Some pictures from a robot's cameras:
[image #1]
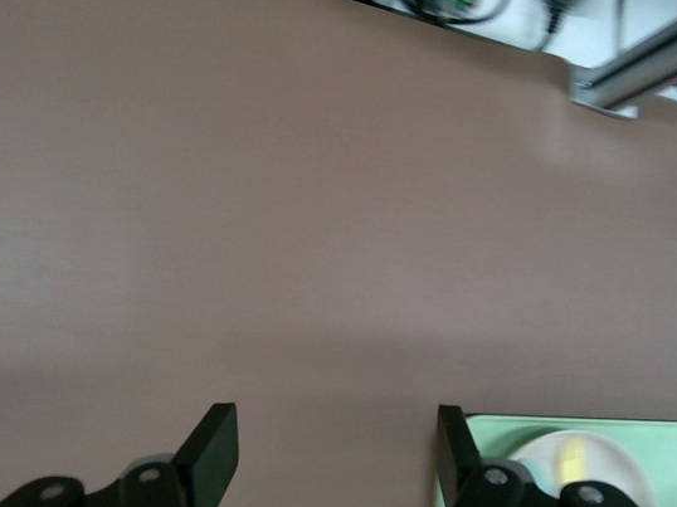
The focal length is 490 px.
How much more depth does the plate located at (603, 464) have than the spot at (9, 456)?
Approximately 8 cm
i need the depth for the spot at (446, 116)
Approximately 44 cm
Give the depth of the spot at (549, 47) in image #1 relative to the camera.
Approximately 48 cm
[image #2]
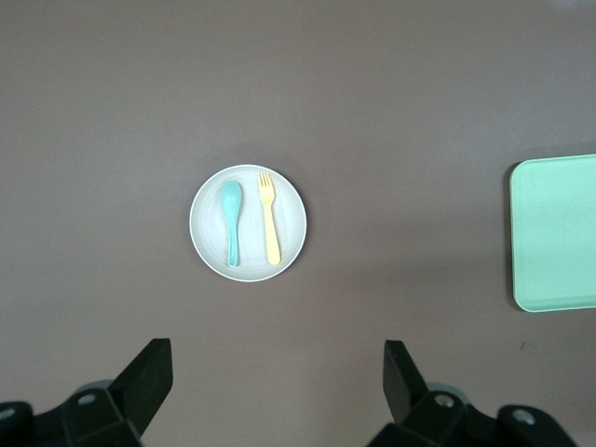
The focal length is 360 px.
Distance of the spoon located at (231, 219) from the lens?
Approximately 62 cm
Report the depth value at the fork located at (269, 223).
Approximately 62 cm
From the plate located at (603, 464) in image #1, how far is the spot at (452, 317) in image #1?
Approximately 19 cm
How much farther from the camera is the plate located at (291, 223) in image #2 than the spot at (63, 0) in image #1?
25 cm
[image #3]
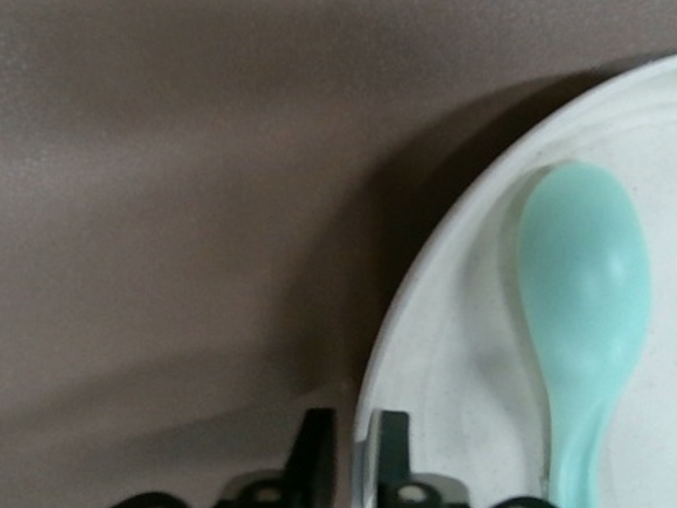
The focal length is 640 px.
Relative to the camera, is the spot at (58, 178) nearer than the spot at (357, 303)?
Yes
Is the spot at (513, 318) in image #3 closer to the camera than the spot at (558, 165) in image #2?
Yes
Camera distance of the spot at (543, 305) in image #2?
Approximately 63 cm
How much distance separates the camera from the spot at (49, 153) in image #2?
Approximately 62 cm
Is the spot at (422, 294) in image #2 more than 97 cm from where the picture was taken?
No
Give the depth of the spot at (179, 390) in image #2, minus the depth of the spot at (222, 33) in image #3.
52 cm
